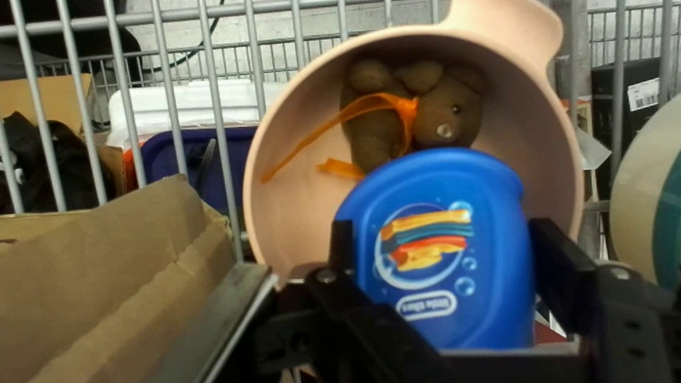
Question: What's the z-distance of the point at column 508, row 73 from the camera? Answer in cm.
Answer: 15.8 centimetres.

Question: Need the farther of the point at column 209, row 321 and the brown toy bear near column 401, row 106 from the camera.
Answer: The brown toy bear near column 401, row 106.

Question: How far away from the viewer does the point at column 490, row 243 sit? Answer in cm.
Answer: 14.0 centimetres.

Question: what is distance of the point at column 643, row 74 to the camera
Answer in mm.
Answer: 647 millimetres.

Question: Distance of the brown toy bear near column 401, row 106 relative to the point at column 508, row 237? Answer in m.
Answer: 0.061 metres.

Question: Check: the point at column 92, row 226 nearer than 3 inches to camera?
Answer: No.

